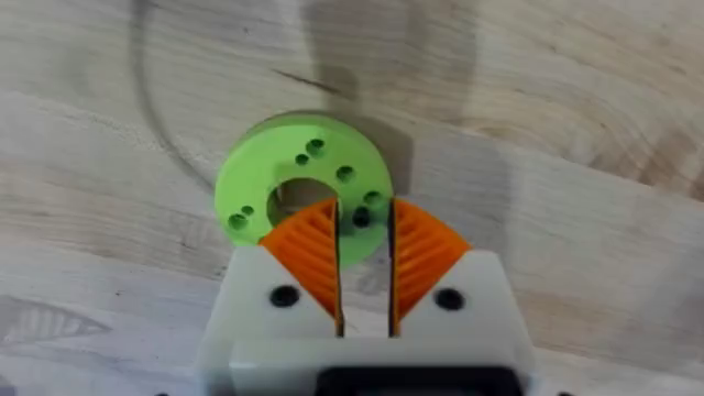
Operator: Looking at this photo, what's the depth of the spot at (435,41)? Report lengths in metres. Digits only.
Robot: 0.180
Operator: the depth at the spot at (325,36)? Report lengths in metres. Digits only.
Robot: 0.178
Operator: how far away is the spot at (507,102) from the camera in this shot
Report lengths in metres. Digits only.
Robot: 0.196
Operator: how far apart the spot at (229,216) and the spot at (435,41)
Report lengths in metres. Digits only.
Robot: 0.128
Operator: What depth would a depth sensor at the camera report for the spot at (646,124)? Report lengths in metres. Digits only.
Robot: 0.204
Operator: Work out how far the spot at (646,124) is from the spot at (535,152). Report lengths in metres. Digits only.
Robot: 0.056
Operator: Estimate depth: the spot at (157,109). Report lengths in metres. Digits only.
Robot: 0.192
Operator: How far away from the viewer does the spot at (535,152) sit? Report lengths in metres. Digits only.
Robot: 0.210
